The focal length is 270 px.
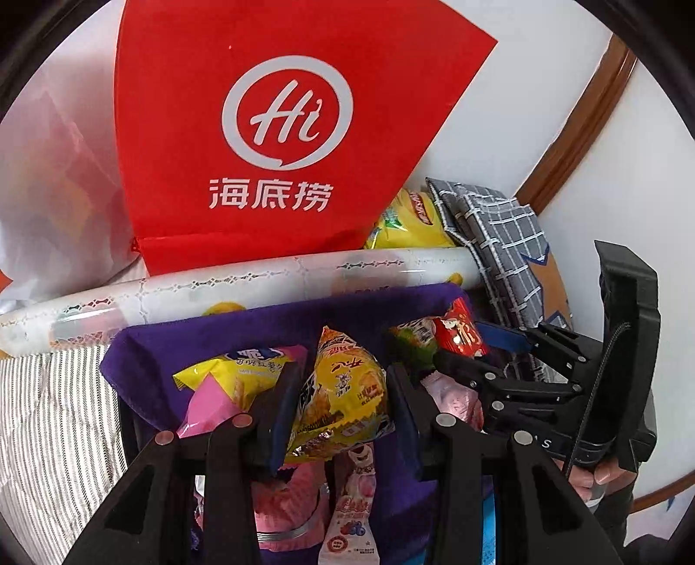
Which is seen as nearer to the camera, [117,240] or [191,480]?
[191,480]

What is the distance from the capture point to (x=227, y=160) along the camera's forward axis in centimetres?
14.7

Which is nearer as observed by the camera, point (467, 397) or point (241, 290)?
point (241, 290)

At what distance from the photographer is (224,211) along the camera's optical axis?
0.597 ft

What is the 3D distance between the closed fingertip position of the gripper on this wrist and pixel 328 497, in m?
0.089

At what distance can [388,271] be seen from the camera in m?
0.241

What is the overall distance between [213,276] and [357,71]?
167mm

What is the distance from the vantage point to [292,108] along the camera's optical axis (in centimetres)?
13.0

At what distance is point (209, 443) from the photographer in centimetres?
6.2

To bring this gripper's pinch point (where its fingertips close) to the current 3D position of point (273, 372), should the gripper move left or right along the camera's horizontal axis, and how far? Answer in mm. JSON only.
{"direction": "left", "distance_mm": 38}

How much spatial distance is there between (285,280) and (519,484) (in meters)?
0.184

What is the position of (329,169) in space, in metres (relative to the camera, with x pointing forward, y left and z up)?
(0.181, 0.010, 0.098)

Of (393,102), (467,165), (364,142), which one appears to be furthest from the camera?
(467,165)

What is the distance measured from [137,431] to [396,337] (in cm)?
22.1

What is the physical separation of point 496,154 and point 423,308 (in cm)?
34.9

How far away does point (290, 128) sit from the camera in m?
0.142

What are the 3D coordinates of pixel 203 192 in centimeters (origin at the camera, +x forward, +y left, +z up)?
(16.0, 10.0, 7.8)

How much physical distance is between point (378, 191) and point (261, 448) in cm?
20.8

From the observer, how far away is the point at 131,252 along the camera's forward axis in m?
0.198

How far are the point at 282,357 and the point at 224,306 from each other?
0.060m

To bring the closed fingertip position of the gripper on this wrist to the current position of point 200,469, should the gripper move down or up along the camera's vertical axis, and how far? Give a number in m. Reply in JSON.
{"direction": "down", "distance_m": 0.017}

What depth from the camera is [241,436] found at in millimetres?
67

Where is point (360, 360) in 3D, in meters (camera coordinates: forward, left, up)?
(0.110, -0.007, -0.025)

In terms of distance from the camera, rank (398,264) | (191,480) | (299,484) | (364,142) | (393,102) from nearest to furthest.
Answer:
(191,480), (299,484), (393,102), (364,142), (398,264)

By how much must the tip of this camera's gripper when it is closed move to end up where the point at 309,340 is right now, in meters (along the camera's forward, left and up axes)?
(0.086, 0.028, 0.003)

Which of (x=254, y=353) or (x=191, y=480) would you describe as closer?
(x=191, y=480)

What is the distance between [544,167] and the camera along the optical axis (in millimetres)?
406
